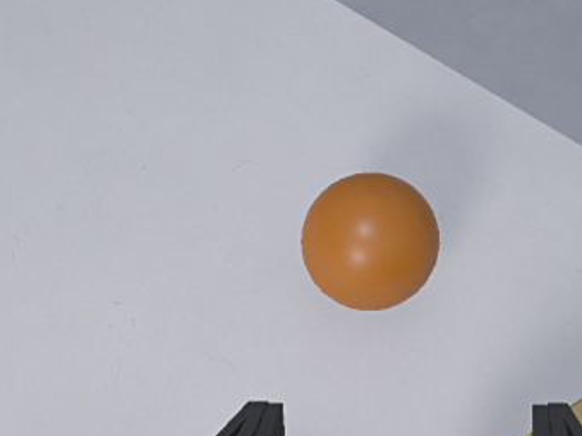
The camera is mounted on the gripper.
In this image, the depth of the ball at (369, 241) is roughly 257 mm.
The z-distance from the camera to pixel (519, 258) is 297 mm.
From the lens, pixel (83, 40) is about 378 mm away.
